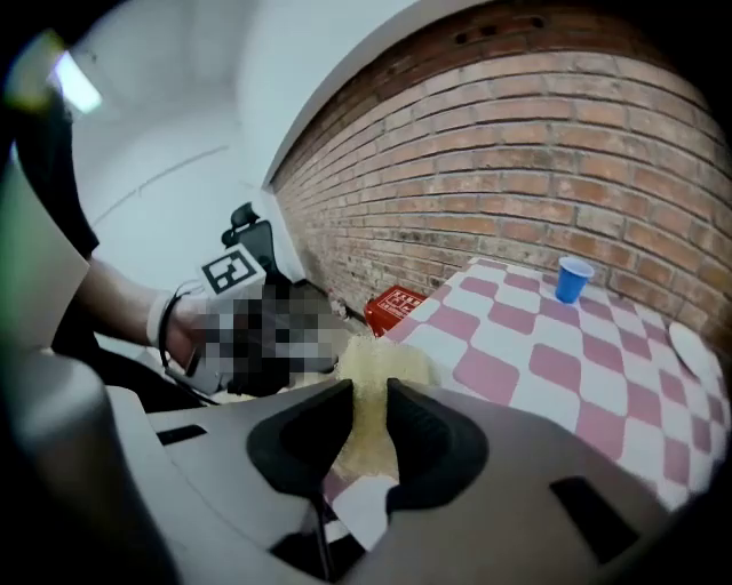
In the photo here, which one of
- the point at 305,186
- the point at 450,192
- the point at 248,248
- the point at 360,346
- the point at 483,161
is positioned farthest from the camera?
the point at 248,248

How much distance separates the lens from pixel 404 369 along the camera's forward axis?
0.399 ft

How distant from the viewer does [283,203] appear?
1.843m

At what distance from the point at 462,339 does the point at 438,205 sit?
0.444 meters

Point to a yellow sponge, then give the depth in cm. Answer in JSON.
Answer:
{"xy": [370, 371], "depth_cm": 11.6}

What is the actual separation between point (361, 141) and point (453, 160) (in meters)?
0.422

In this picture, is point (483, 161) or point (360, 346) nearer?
point (360, 346)

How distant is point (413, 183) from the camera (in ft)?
1.731

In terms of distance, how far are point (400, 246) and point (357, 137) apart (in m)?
0.515

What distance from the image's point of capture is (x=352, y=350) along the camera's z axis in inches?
4.91

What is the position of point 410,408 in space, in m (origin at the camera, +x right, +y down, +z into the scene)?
(0.022, 0.057, 0.077)

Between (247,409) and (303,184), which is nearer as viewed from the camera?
(247,409)

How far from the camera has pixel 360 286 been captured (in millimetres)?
1227

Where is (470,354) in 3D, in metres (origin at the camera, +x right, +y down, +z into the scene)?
(0.155, 0.090, 0.231)

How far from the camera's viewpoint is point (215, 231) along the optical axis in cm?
173.0

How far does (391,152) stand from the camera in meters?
0.520

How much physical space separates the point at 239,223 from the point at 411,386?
1.883 metres

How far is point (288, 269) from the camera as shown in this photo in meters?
2.383
